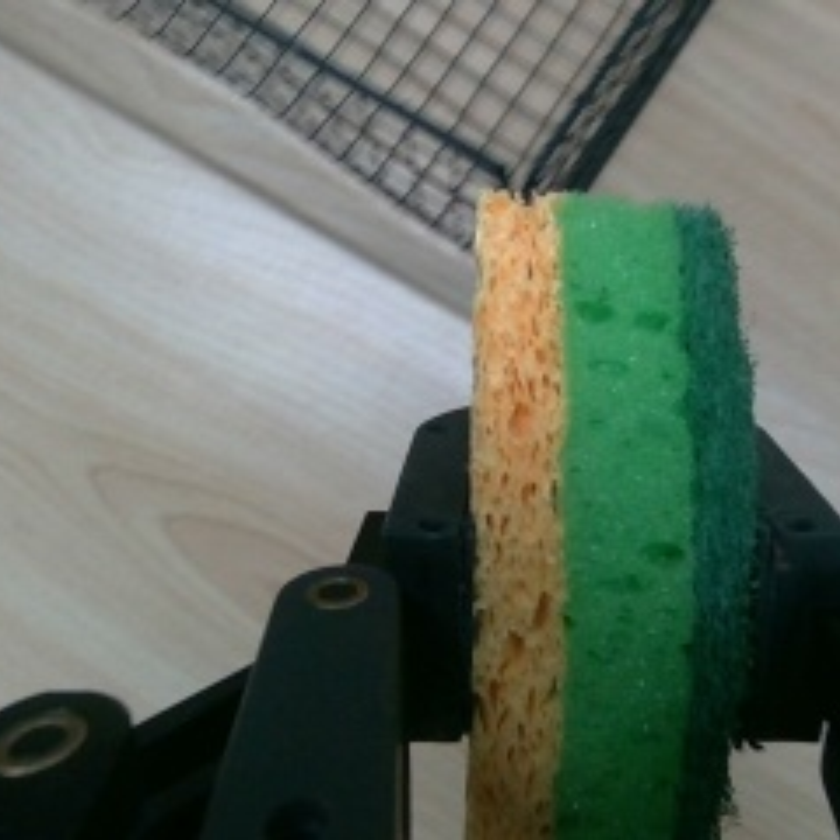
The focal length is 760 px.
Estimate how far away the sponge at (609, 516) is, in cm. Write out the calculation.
Real size ≈ 2.7 cm
Edges: (473, 516), (750, 518)
Size in the image = sqrt((750 - 473)^2 + (518 - 516)^2) = 277 px
Depth = focal length * real size / size in the image = 760 * 2.7 / 277 = 7.4 cm
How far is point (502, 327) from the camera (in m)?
0.076
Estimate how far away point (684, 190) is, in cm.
25.0
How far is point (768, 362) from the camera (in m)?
0.241
